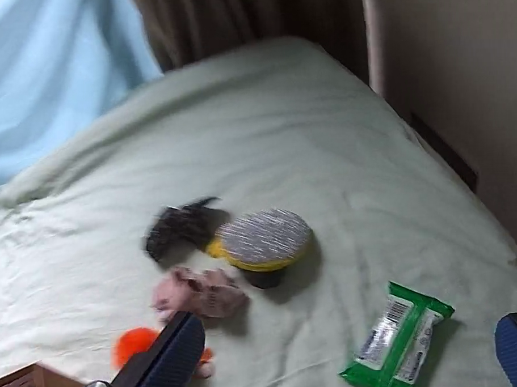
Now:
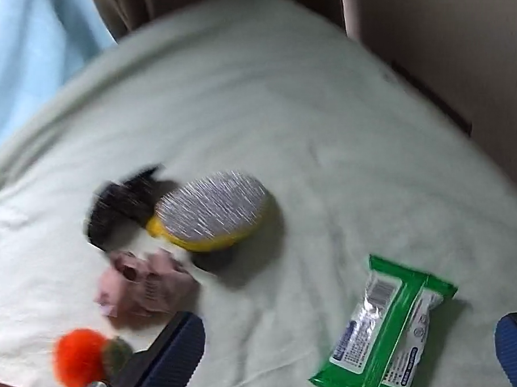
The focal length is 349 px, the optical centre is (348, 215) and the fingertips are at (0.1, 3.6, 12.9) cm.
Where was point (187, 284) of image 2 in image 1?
[239, 297]
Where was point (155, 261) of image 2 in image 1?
[212, 276]
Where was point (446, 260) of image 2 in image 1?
[447, 289]
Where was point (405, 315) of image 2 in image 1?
[414, 328]
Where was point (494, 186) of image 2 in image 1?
[489, 234]
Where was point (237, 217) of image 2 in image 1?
[286, 247]
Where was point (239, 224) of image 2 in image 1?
[288, 252]
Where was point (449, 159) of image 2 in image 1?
[455, 210]
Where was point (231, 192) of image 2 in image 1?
[281, 226]
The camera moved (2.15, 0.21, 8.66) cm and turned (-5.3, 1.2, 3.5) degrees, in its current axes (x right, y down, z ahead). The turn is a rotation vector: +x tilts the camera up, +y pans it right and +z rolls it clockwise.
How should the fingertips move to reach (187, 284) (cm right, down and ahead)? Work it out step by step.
In image 1: (239, 297)
Lens distortion: too large to triangulate
Depth ≈ 28.5 cm
Right of the camera ≈ -14.4 cm
Down from the camera ≈ 6.2 cm
From the fingertips = (right, down, depth) - fingertips = (-14.4, 6.2, 28.5) - (0.1, 3.6, 12.9) = (-14.5, 2.6, 15.6) cm
Between the fingers? no
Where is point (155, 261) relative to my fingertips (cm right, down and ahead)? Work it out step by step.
In image 1: (212, 276)
Lens distortion: too large to triangulate
Depth ≈ 28.1 cm
Right of the camera ≈ -17.6 cm
Down from the camera ≈ 4.2 cm
From the fingertips = (right, down, depth) - fingertips = (-17.6, 4.2, 28.1) - (0.1, 3.6, 12.9) = (-17.7, 0.6, 15.2) cm
Between the fingers? no
